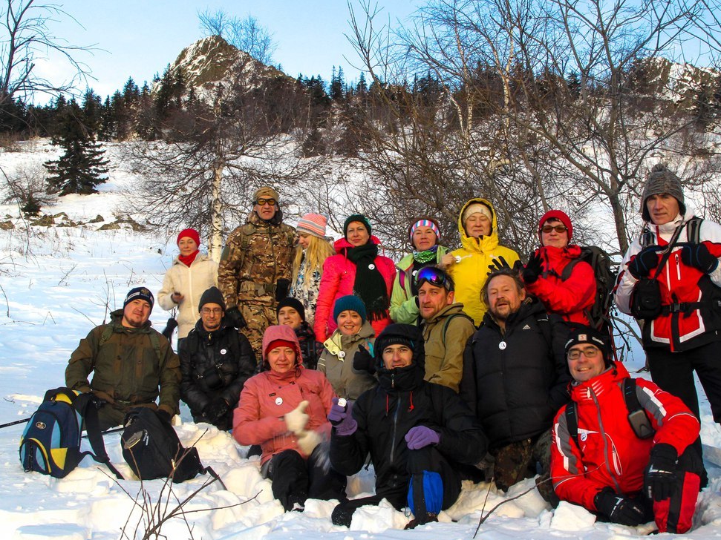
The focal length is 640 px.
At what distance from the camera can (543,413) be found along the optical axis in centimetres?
370

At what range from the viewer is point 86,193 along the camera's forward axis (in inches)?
1215

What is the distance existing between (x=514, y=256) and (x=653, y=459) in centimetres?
202

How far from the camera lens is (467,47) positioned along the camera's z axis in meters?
6.84

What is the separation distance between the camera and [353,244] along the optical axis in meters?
5.53

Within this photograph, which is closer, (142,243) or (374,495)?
(374,495)

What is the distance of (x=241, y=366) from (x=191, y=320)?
40.7 inches

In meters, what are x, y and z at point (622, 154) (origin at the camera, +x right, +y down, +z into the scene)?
(2.58, -1.14, 6.19)

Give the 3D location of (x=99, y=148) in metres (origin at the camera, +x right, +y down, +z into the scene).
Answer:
(-13.73, -6.41, 34.00)

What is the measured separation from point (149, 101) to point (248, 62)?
333 cm

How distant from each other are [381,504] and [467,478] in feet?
2.38

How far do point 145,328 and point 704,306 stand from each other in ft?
12.9

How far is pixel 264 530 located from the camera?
9.75 ft

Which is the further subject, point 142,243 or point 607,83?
point 142,243

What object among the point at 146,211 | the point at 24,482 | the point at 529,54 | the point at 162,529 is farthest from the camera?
the point at 146,211

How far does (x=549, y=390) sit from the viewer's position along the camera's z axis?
376cm

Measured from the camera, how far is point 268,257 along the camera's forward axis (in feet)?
19.7

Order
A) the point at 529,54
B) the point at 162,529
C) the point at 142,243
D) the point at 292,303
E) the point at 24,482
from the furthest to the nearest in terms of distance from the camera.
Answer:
1. the point at 142,243
2. the point at 529,54
3. the point at 292,303
4. the point at 24,482
5. the point at 162,529

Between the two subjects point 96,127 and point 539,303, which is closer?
point 539,303

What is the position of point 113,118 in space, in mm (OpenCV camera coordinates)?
(-15480, -9525, 40394)

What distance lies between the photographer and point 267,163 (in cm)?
1792

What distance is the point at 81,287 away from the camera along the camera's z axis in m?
13.6

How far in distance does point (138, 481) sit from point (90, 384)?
1.43m
